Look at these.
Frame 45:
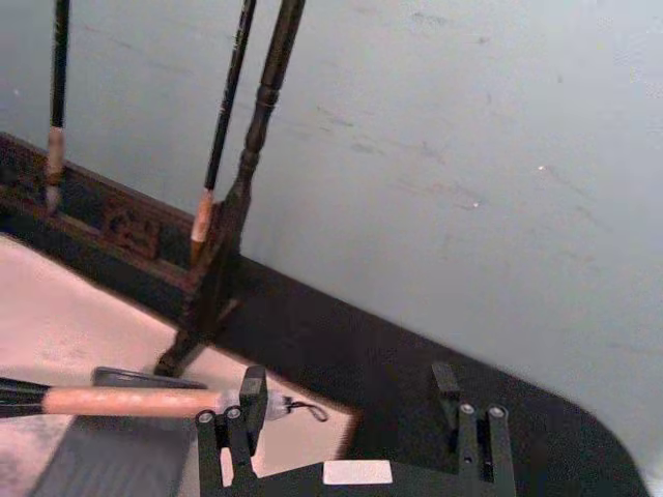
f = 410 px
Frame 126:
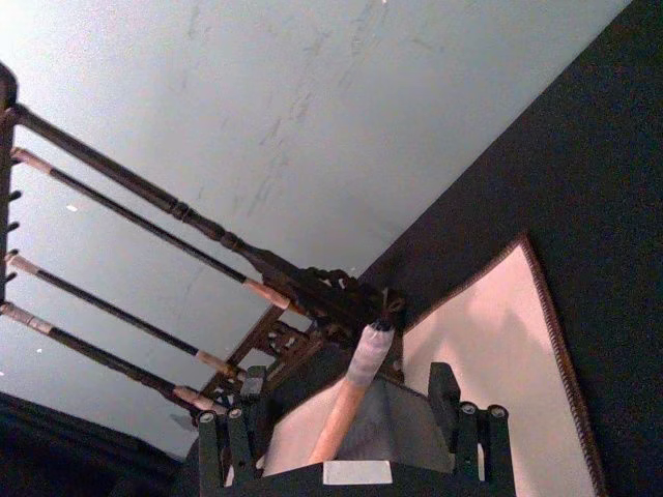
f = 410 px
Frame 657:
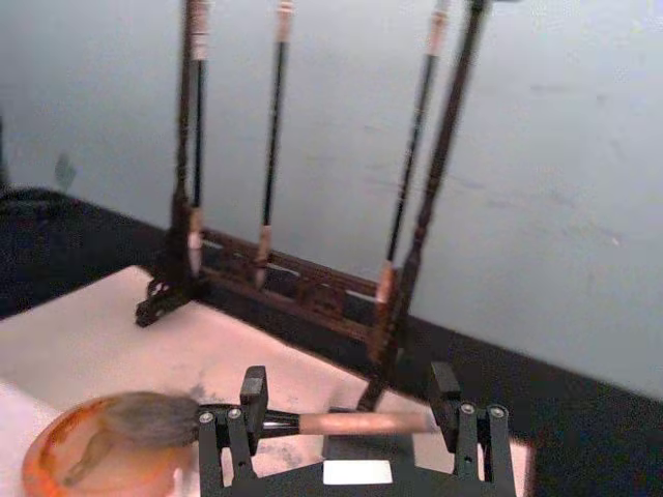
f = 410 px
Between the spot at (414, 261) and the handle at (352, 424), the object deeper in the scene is the spot at (414, 261).
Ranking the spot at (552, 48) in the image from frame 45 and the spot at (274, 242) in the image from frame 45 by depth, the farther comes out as the spot at (274, 242) in the image from frame 45.
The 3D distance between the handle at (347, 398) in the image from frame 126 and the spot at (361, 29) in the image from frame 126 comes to 29.7 centimetres.
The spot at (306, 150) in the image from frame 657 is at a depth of 53.6 centimetres.
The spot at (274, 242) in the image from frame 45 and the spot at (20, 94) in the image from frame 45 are 36.6 centimetres apart.
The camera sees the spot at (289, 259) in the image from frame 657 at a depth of 38.7 centimetres.
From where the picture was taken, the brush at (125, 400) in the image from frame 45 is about 19.4 centimetres away.
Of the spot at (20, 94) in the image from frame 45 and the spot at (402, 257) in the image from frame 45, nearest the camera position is the spot at (402, 257) in the image from frame 45.
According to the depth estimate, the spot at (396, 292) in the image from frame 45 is 44.5 centimetres from the camera.
